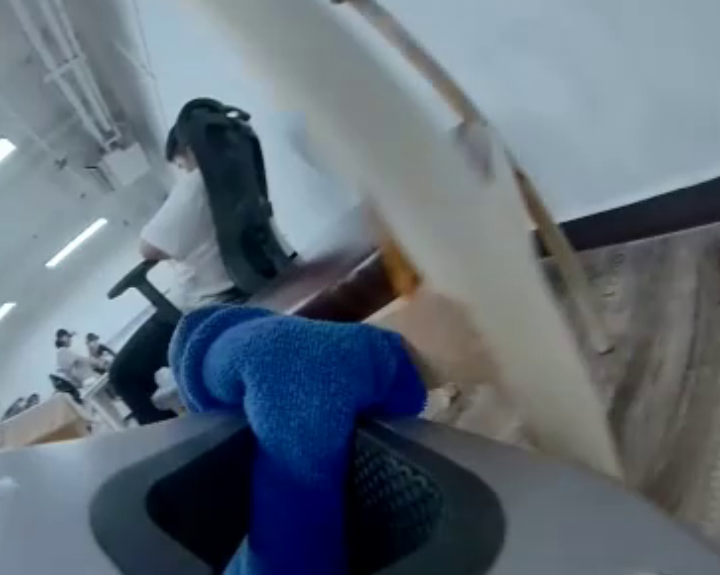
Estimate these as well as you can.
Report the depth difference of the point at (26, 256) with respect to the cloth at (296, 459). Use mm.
2774 mm farther.
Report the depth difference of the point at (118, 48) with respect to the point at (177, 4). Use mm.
760 mm farther.
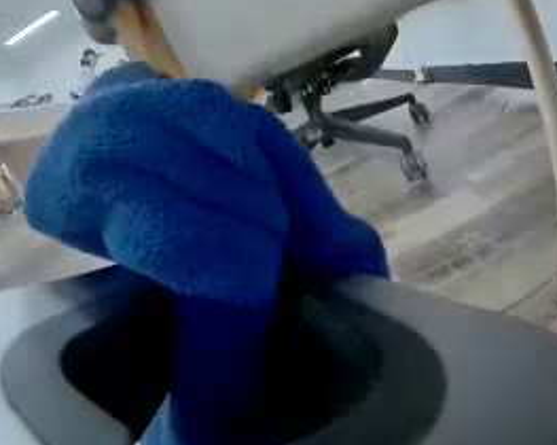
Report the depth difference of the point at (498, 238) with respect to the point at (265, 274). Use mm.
382 mm farther.
